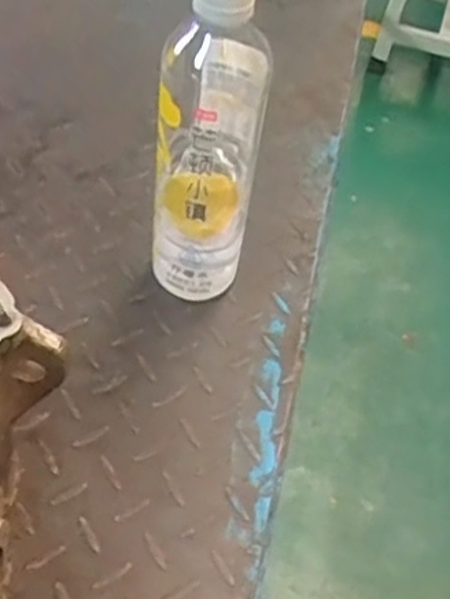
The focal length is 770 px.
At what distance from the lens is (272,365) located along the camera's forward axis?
51.3 centimetres

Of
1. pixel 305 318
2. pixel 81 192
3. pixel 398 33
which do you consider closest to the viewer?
pixel 305 318

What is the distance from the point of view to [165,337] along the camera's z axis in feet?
1.697

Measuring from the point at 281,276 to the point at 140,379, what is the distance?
0.140 m

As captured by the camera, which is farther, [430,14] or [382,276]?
[430,14]

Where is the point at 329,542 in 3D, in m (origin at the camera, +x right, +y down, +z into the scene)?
(0.160, 0.370, 1.156)

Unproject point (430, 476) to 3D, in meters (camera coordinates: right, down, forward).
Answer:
(0.337, 0.292, 1.265)

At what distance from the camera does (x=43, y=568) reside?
0.401m

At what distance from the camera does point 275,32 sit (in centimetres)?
80.4

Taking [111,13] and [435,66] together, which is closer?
[111,13]

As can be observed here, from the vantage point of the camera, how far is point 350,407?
1.329 metres

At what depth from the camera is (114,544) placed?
41.6 cm

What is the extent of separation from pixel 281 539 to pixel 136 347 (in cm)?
73.5

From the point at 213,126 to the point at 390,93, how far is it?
6.132ft

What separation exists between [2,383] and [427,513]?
3.264 feet

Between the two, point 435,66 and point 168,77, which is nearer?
point 168,77

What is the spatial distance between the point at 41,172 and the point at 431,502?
0.883m

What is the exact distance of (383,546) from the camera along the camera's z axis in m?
1.166

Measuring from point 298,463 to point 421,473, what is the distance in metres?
0.215

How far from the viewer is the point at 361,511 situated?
1.196 m

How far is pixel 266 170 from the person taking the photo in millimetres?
637

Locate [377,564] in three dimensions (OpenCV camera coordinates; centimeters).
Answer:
(23.2, 40.0, 114.7)

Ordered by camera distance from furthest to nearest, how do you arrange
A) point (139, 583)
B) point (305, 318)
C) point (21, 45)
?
point (21, 45) → point (305, 318) → point (139, 583)
